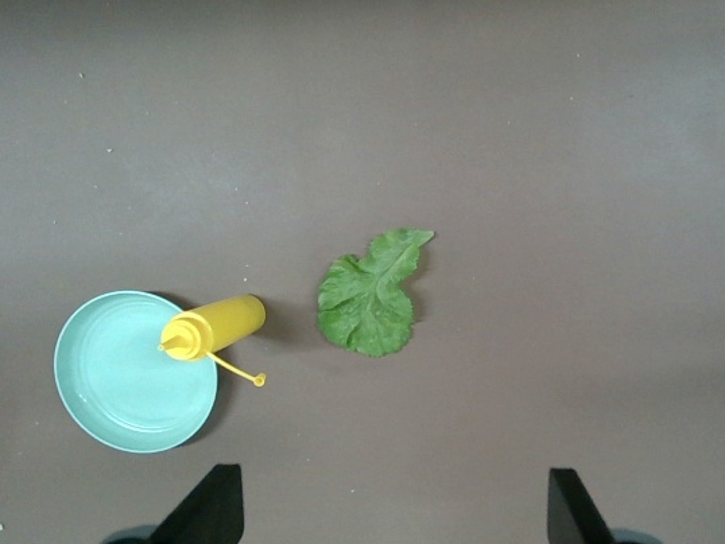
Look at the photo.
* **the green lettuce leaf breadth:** 100mm.
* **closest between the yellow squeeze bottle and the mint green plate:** The yellow squeeze bottle.
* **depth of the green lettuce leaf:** 596mm.
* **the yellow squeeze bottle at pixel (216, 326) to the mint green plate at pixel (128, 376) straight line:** 226mm.
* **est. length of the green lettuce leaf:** 141mm.
